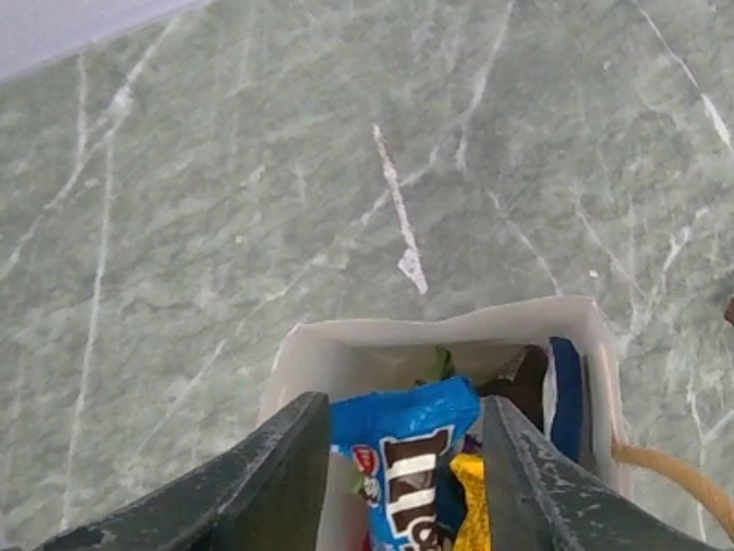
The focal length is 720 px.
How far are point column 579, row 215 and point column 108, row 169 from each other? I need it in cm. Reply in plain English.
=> Measured point to point, point column 579, row 215 and point column 108, row 169 are 28.6 centimetres apart.
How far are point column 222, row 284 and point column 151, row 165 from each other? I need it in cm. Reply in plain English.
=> Measured point to point, point column 222, row 284 and point column 151, row 165 are 9.0 centimetres apart.
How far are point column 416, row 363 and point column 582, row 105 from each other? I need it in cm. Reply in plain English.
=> Measured point to point, point column 416, row 363 and point column 582, row 105 are 21.8 centimetres apart.
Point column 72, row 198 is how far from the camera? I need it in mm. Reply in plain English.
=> Relative to the camera, point column 72, row 198 sits at a depth of 463 millimetres.
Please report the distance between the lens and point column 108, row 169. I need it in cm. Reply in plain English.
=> The camera sees point column 108, row 169 at a depth of 46.2 centimetres.
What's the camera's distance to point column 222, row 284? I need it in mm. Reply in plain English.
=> Point column 222, row 284 is at a depth of 430 millimetres.
